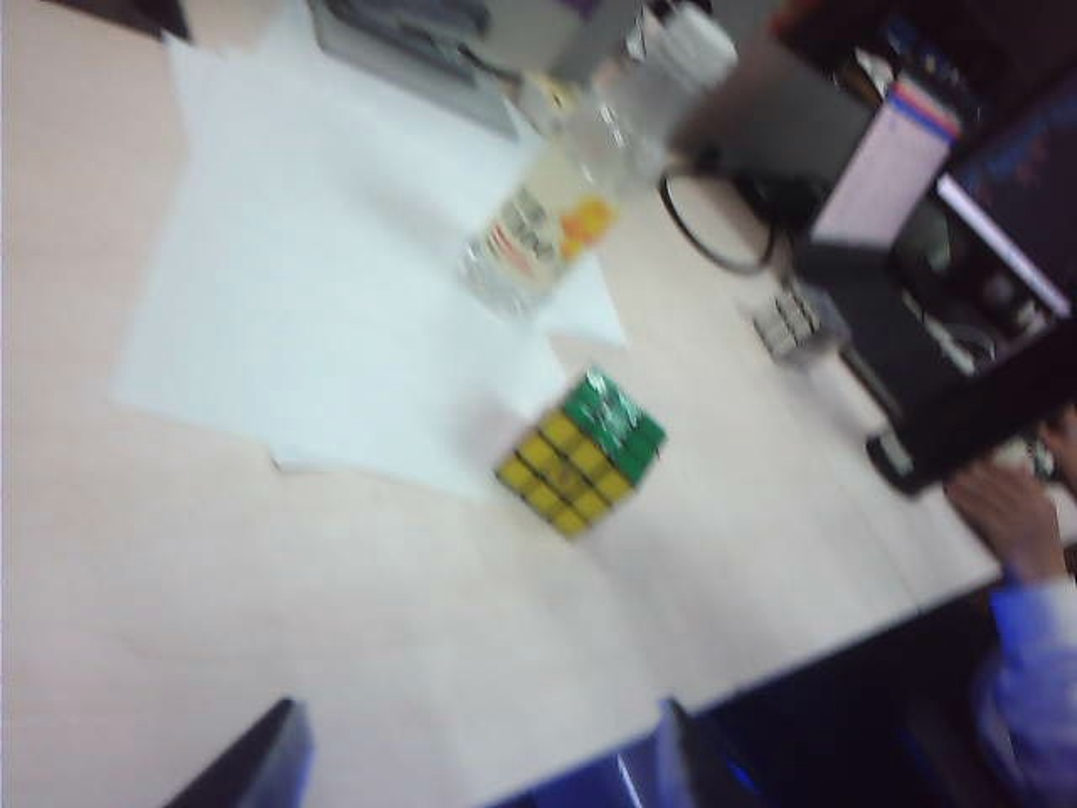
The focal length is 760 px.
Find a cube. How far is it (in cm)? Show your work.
Location: (593, 446)
Edges: (534, 509), (636, 404)
Span in the image = √((636 - 534)² + (509 - 404)²) = 146 px
Actual span ≈ 7.8 cm
Depth = focal length × actual span / span in the image = 760 × 7.8 / 146 = 40.6 cm
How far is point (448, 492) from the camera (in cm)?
37.2
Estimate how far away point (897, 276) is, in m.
1.18
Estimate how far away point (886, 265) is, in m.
1.13
